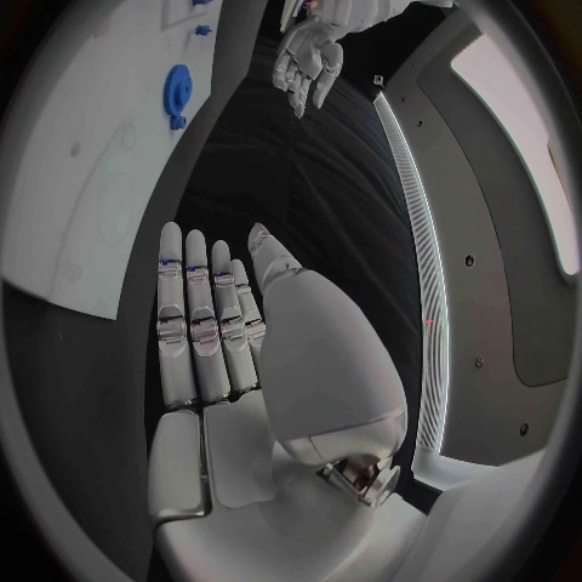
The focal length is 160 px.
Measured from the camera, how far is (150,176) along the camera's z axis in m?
0.149
